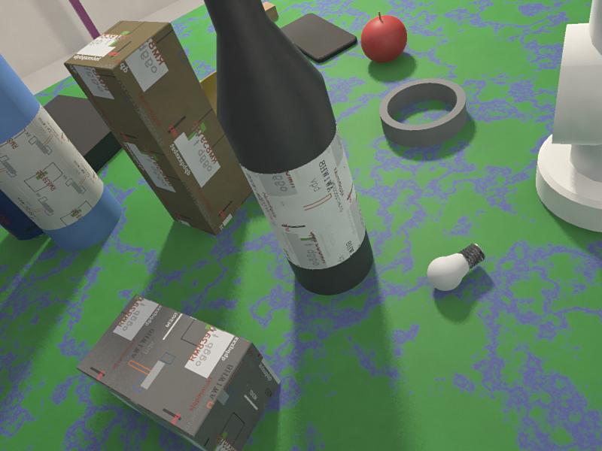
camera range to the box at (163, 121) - 43.0 cm.
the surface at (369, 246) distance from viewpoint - 43.4 cm.
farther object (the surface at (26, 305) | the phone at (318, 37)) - The phone at (318, 37).
